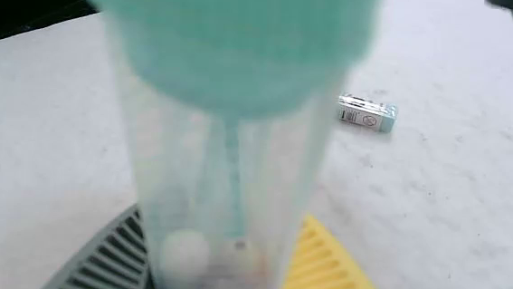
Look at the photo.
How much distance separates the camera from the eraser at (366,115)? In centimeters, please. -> 30.8
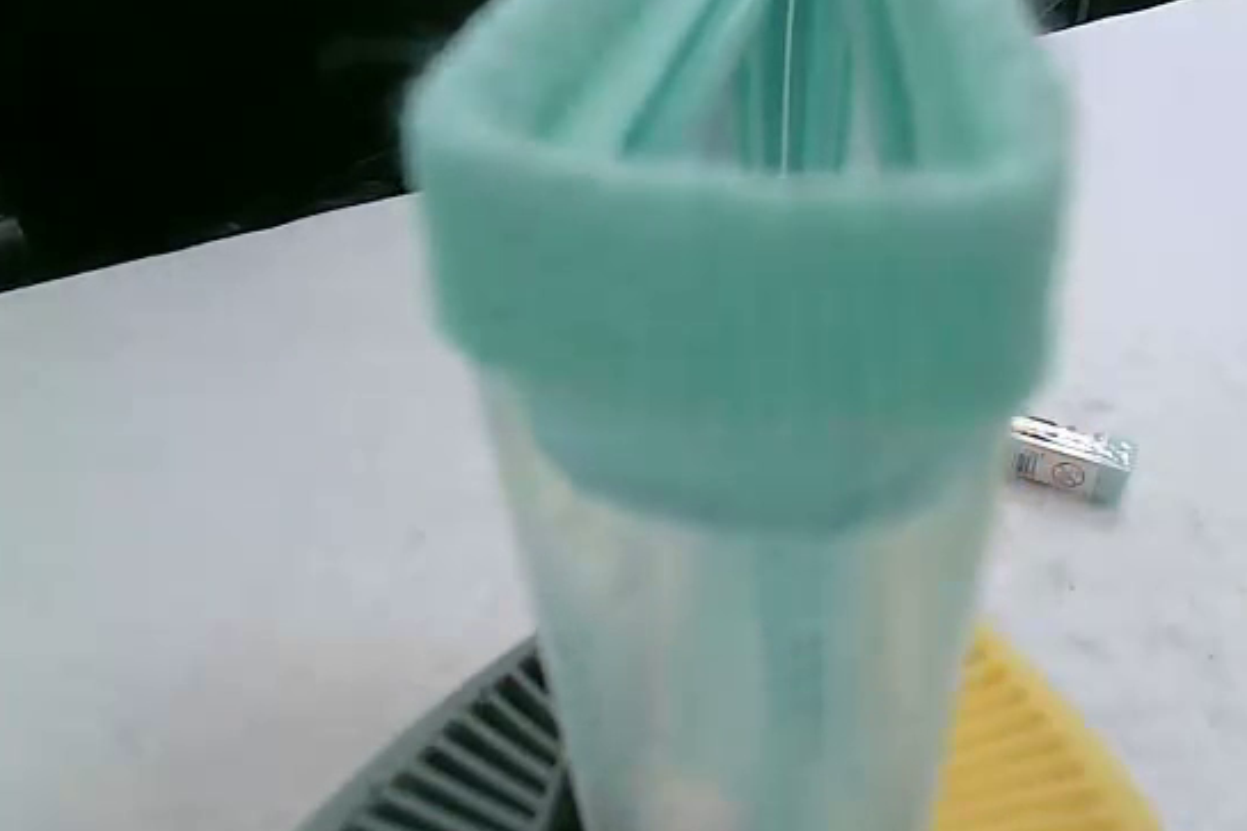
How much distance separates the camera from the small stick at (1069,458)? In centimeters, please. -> 31.9
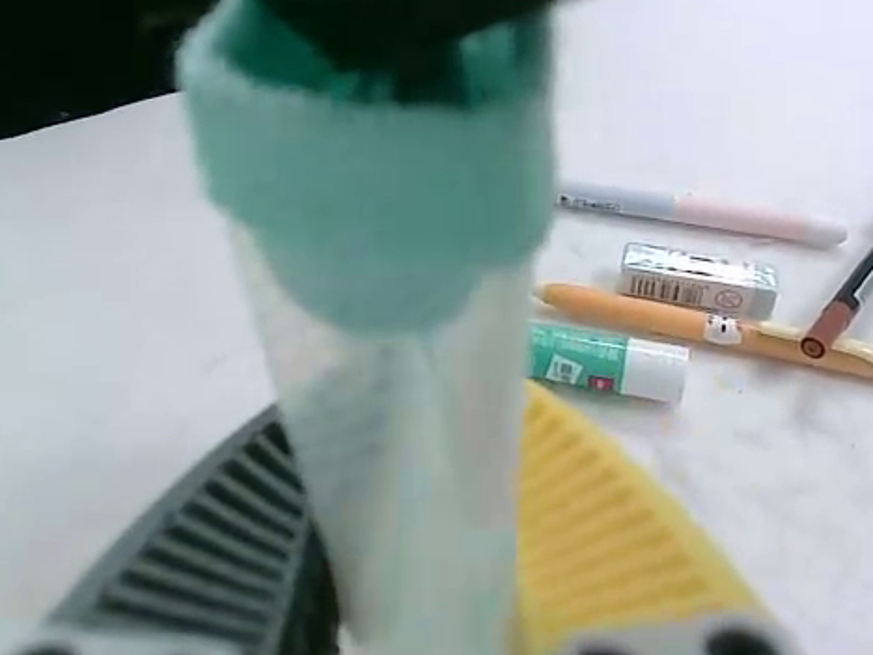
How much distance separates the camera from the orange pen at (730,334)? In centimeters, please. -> 31.7
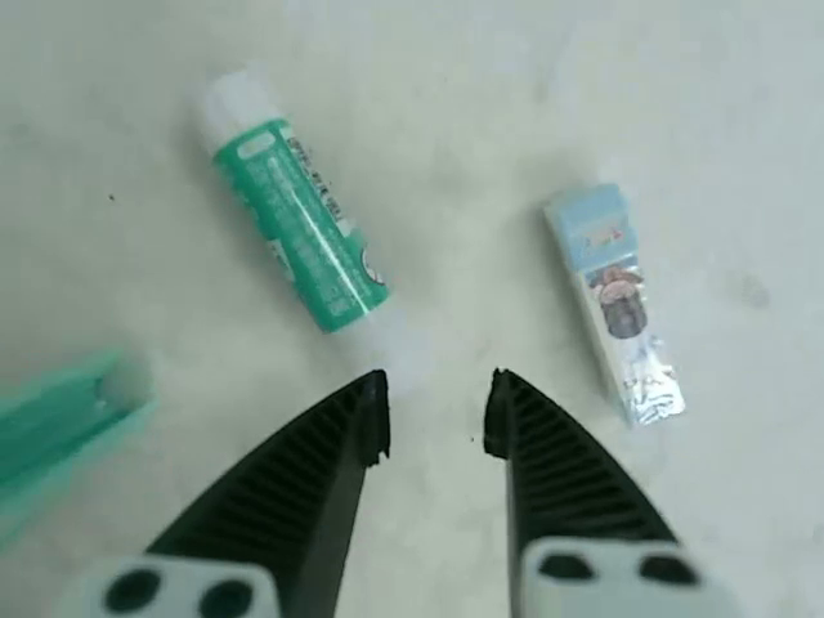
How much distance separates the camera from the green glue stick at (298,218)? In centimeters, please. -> 12.7
